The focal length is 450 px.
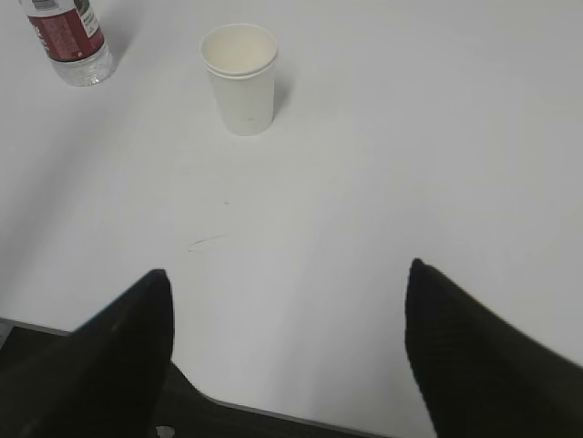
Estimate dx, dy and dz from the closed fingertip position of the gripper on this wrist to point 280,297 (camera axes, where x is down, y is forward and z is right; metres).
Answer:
(0.049, 0.233, -0.009)

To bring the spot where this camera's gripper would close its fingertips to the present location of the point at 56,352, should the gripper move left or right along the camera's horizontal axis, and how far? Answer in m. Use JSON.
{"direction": "left", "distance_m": 0.040}

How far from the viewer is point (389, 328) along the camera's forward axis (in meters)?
0.338

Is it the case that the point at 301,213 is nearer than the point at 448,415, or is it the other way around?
the point at 448,415

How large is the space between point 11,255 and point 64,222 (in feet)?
0.157

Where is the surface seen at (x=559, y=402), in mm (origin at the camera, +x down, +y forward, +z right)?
(28, 63, 37)

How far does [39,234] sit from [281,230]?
0.692 ft

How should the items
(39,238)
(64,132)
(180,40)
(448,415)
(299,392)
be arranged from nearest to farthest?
(448,415) → (299,392) → (39,238) → (64,132) → (180,40)

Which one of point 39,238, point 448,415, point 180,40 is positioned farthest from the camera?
point 180,40

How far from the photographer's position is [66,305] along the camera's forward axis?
0.353 metres

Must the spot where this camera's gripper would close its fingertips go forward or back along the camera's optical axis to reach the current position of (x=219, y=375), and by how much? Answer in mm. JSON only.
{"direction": "forward", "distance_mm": 199}

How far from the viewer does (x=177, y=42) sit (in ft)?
1.844

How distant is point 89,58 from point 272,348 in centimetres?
37.1

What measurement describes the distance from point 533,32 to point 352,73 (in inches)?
9.60

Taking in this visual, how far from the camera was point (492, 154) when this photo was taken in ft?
1.445

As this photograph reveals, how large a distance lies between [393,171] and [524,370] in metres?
0.367

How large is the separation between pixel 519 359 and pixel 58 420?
0.072 metres

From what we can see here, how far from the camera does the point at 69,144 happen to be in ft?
1.501

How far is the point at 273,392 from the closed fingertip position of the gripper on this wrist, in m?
0.220

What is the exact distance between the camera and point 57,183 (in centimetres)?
42.6

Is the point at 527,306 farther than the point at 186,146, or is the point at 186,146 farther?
the point at 186,146

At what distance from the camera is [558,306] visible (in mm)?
347

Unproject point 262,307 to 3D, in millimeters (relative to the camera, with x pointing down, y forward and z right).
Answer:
(82, 349, -24)

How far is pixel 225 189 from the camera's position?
42.0 cm

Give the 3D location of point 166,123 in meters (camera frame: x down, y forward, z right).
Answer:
(-0.083, 0.474, -0.135)

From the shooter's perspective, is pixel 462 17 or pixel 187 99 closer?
pixel 187 99

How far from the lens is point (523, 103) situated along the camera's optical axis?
484 mm
